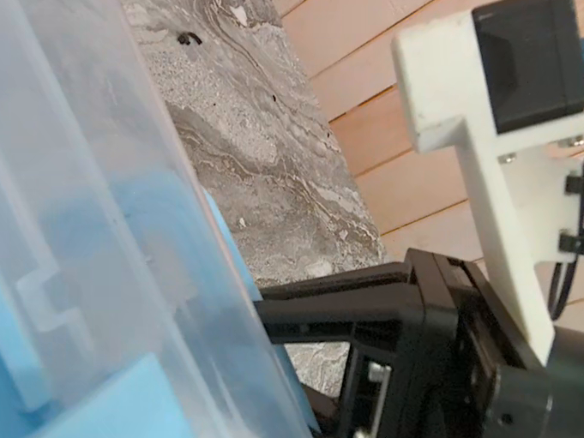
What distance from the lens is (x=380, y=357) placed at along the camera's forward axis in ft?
0.514

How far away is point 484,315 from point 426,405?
0.030 m

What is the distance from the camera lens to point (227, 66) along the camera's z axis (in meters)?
0.474

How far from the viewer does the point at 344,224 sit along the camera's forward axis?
21.45 inches

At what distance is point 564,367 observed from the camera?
16.1 centimetres

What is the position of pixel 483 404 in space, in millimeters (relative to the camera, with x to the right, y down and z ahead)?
(45, 41, 133)

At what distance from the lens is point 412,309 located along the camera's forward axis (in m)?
0.154

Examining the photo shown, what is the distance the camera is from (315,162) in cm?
53.7

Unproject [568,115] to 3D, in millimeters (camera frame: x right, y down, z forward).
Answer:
(72, -25, 146)

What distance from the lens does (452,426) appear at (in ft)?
0.454

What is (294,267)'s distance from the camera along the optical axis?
460 mm

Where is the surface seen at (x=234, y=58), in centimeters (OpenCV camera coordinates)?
(-4.6, -12.3, 48.7)

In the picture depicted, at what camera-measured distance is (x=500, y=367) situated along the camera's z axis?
0.130 m
